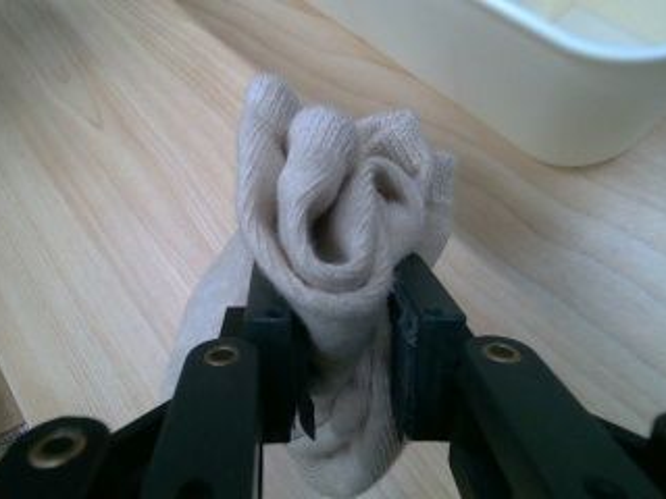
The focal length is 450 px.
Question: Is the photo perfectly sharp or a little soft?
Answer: A little soft and grainy

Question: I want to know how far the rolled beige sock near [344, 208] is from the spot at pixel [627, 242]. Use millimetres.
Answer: about 130 millimeters

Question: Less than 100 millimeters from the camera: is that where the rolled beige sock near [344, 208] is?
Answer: yes

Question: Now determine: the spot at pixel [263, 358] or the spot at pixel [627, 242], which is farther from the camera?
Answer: the spot at pixel [627, 242]

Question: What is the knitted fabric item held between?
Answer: The two black gripper jaws

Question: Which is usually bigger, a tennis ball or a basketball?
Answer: A basketball

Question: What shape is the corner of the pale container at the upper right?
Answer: The container's corner is smoothly rounded.

